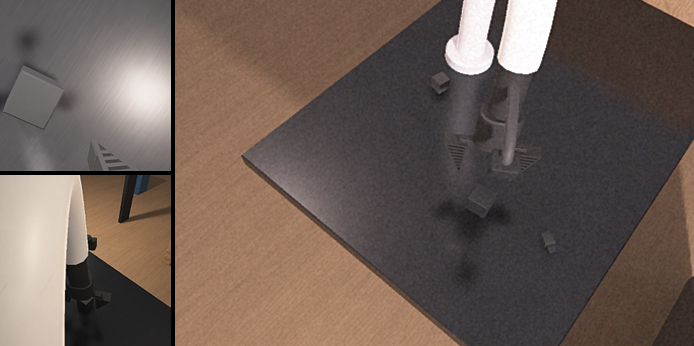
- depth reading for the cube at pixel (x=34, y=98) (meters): 0.14
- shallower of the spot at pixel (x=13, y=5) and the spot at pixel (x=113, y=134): spot at pixel (x=13, y=5)
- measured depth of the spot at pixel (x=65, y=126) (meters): 0.19
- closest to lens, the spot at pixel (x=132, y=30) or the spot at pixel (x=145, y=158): spot at pixel (x=132, y=30)
